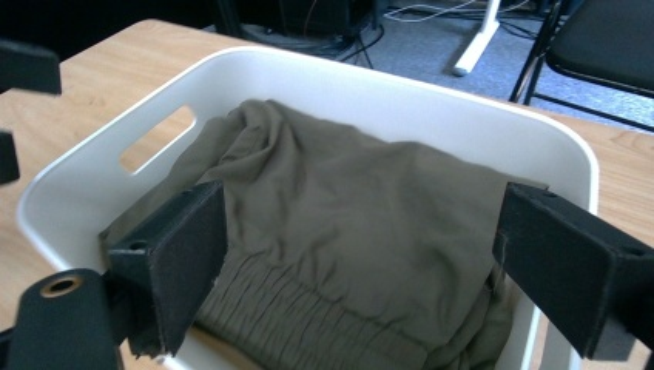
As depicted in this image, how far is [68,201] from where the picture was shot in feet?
0.686

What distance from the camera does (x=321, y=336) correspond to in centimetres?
18.3

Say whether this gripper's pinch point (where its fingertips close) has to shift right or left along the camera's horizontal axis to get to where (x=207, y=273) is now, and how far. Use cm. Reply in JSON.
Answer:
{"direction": "left", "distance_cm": 3.8}

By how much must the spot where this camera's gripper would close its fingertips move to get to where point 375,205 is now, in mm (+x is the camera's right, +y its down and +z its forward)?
(27, 9, 134)

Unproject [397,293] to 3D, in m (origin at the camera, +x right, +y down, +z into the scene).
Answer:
(0.039, 0.061, 0.186)

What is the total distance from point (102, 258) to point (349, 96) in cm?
20.7

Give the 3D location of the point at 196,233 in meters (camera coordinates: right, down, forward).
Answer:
(-0.029, 0.011, 0.076)

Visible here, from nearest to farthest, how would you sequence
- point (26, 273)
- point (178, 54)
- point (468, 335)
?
point (468, 335) → point (26, 273) → point (178, 54)

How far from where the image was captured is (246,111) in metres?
0.271

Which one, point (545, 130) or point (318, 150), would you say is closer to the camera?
point (545, 130)

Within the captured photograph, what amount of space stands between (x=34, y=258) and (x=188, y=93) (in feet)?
0.608

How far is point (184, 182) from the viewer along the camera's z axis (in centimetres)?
24.1

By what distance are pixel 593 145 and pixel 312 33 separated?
1.458 meters

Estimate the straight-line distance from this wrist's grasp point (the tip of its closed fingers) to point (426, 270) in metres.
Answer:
0.101

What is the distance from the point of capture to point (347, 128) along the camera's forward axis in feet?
0.880

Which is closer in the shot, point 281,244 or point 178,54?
point 281,244

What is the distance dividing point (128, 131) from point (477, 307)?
24.6cm

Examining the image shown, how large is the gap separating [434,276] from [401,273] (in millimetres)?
23

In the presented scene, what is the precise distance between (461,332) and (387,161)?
123mm

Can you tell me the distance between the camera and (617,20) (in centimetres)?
75.5

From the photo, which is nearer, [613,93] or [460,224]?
[460,224]

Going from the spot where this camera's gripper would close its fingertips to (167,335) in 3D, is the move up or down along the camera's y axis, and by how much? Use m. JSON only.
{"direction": "down", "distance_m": 0.023}

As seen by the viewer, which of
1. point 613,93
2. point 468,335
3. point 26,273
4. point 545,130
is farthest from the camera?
point 613,93

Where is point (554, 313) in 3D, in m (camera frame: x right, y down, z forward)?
(0.050, 0.028, 0.073)

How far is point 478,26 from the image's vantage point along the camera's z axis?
65.93 inches

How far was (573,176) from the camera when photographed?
0.577 ft

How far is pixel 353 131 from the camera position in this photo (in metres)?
0.265
